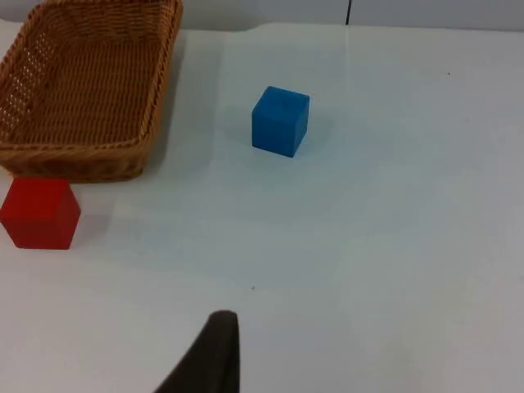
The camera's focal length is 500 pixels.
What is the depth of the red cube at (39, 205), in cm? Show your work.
Actual size ≈ 6.4 cm
Edge pixels: (38, 248), (41, 178)
Apparent size = √((41 - 38)² + (248 - 178)²) = 70 px
Depth = focal length · actual size / apparent size = 500 · 6.4 / 70 = 45.7 cm
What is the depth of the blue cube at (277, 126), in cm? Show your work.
Actual size ≈ 6.8 cm
Edge pixels: (271, 151), (287, 90)
Apparent size = √((287 - 271)² + (151 - 90)²) = 63 px
Depth = focal length · actual size / apparent size = 500 · 6.8 / 63 = 54.0 cm
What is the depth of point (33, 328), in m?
0.42
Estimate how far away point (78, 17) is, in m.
0.66
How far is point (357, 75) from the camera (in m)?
0.66
